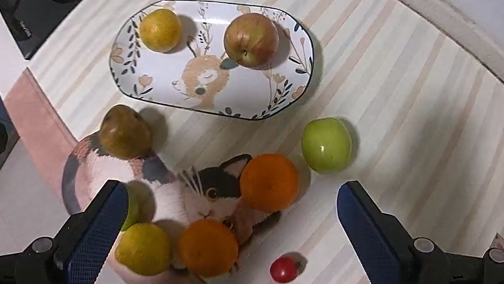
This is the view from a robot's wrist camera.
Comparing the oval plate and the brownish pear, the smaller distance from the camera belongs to the brownish pear.
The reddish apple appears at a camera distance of 12.8 in.
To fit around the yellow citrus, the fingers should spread 2.2 in.
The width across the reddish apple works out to 2.5 in.
